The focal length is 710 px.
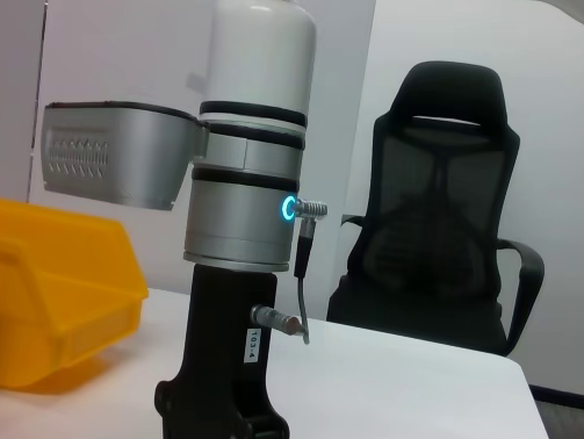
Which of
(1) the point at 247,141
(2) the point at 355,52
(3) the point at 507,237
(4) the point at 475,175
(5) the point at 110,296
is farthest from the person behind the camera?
(3) the point at 507,237

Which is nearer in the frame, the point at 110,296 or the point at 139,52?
the point at 110,296

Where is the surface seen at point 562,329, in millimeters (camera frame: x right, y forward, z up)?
(960, 2522, -390)

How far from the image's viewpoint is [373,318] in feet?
6.627

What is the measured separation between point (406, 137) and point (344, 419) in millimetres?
1755

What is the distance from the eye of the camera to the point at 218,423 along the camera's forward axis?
369 mm

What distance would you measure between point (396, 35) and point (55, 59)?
1.729 m

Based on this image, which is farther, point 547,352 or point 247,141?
point 547,352

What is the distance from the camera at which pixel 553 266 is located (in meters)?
2.477

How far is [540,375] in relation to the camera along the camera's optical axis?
256.6cm

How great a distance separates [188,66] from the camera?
860 mm

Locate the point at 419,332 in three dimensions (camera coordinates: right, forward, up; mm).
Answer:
(352, 1951, -313)

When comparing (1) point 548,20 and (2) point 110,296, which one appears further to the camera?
(1) point 548,20

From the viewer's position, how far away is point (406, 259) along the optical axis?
2.234 metres

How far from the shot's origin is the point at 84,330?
54.3cm

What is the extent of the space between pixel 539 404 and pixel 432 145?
1.113 m

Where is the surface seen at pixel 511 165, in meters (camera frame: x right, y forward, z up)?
(0.676, 2.185, 0.167)

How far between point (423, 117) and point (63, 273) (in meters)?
1.790

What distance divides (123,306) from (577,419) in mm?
2364

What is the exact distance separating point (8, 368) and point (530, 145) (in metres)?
2.171

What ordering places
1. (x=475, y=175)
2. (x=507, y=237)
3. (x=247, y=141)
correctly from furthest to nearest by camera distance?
1. (x=507, y=237)
2. (x=475, y=175)
3. (x=247, y=141)

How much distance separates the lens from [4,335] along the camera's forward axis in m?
0.527

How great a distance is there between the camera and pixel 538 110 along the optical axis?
239.4 centimetres
